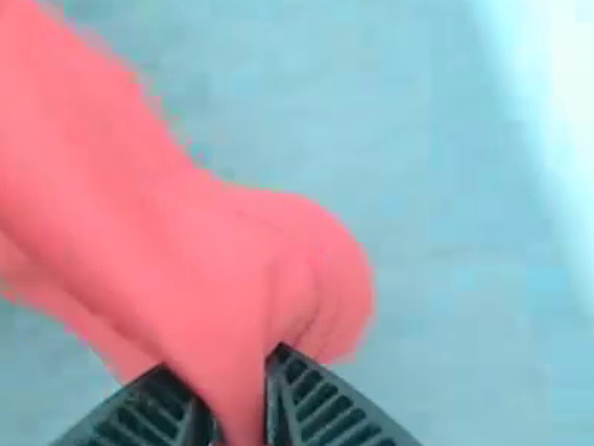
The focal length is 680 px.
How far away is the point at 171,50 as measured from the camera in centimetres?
35.6

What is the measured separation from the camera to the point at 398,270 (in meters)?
0.419

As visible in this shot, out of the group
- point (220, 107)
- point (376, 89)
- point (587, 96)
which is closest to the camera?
point (220, 107)

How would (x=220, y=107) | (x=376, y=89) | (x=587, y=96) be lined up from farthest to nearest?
1. (x=587, y=96)
2. (x=376, y=89)
3. (x=220, y=107)

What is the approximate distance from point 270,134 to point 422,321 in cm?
15.2

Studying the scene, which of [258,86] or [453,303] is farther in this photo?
[453,303]

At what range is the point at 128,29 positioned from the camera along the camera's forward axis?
0.346 m

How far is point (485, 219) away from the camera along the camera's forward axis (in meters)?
0.460

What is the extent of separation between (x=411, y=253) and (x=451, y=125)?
0.091 meters

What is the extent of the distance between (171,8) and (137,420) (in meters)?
0.290

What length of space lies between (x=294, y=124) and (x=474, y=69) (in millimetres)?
149

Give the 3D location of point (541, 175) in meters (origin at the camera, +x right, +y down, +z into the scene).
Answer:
(0.174, -0.034, 0.491)

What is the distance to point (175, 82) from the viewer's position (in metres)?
0.356

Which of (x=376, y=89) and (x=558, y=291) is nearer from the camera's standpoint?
(x=376, y=89)

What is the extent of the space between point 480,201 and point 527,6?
140 mm

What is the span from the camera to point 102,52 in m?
0.338

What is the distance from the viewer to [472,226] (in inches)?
17.90

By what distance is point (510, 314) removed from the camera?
0.466 meters

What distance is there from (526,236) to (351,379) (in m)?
0.173

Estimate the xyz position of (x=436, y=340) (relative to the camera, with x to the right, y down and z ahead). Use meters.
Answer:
(0.088, 0.074, 0.430)

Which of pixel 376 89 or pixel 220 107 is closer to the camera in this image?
pixel 220 107

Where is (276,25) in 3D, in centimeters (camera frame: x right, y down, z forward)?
(-1.1, -11.1, 38.7)

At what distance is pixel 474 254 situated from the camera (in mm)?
453
